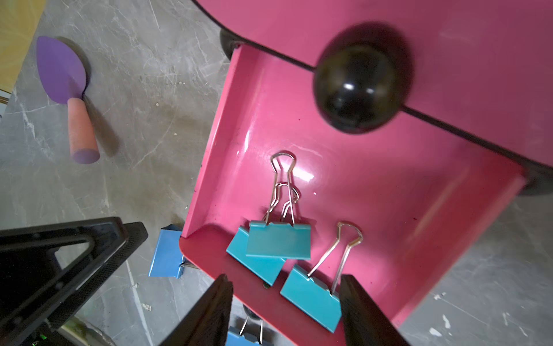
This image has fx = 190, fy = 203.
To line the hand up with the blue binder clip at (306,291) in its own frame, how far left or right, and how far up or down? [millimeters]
right by 20 millimeters, down by 70 millimeters

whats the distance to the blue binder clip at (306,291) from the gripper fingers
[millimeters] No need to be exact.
about 86 millimeters

